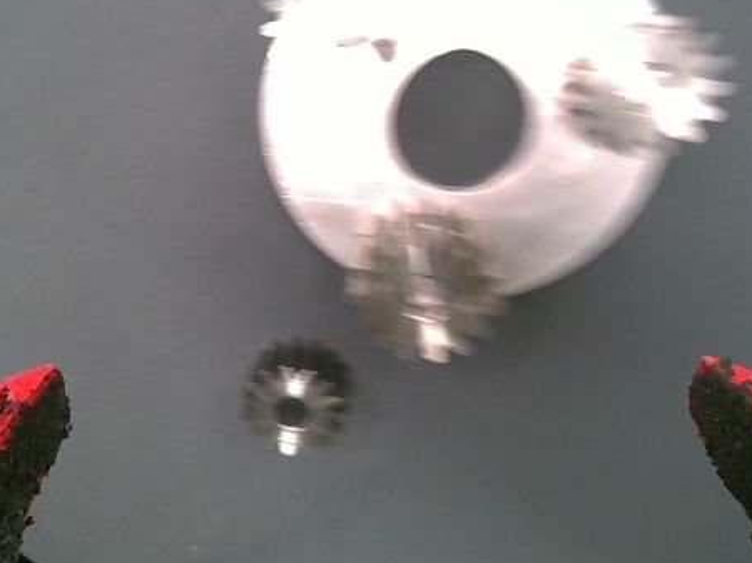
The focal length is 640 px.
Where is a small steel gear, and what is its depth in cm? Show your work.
Position in the image: (296, 390)
Endpoints: (244, 397), (348, 397)
Apparent size = 348 − 244 = 104 px
True size ≈ 4.4 cm
Depth = focal length × true size ÷ apparent size = 640 × 4.4 ÷ 104 = 27.1 cm
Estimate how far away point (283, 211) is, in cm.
24.5
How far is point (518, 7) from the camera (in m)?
0.202
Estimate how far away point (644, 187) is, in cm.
22.2
